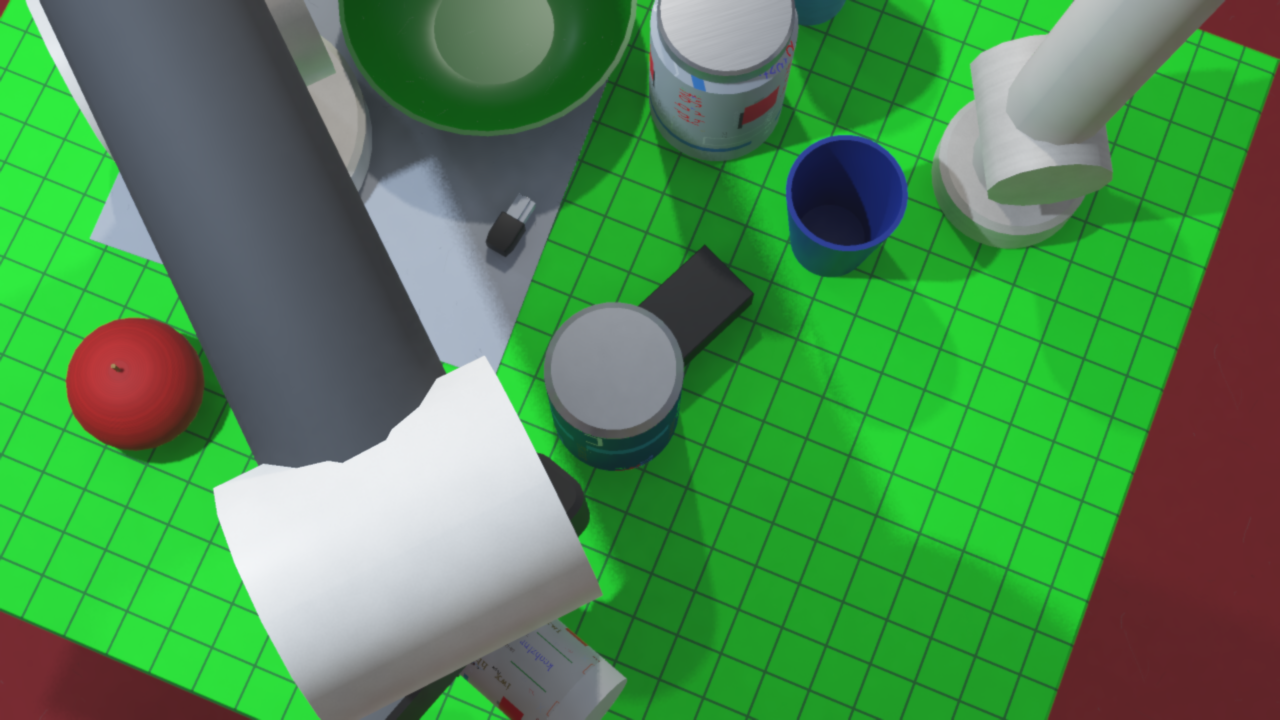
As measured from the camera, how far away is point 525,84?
1075 mm

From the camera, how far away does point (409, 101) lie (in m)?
1.044

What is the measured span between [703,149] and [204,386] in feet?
1.069

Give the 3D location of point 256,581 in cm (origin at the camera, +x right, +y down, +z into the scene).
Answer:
(-14.3, 8.2, 65.7)

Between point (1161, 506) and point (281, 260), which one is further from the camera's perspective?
point (1161, 506)

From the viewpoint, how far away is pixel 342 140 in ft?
3.393

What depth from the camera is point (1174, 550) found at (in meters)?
1.965

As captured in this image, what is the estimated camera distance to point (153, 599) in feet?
3.311

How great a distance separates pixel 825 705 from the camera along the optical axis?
3.271 ft

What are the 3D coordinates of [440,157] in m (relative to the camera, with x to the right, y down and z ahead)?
(-0.121, -0.123, 1.069)

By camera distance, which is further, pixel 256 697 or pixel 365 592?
pixel 256 697

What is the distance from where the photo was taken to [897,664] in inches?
39.46

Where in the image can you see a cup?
(843, 203)

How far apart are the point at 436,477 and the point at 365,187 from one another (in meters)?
0.434

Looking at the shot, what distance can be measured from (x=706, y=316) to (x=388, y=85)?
0.763ft

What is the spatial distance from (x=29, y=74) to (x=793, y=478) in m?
0.527

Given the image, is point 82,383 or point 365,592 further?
point 82,383

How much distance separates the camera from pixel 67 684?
1927 millimetres

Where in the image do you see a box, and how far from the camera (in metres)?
(699,301), 1.024 metres
